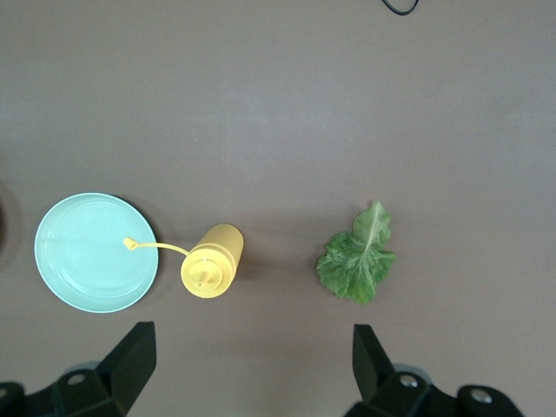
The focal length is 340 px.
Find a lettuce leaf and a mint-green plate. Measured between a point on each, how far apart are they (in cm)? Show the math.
Lettuce leaf: at (354, 264), depth ~ 54.3 cm
Mint-green plate: at (85, 264), depth ~ 55.6 cm
Gap in the image plane ~ 44.3 cm
Depth gap = 55.6 - 54.3 = 1.3 cm
Straight-line distance = sqrt(gap in the image plane**2 + depth gap**2) = sqrt(44.3**2 + 1.3**2) = 44.3 cm
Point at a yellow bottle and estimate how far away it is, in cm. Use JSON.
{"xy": [209, 267], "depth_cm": 39.1}
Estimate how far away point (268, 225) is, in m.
0.552
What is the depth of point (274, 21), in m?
0.510
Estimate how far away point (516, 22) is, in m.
0.510
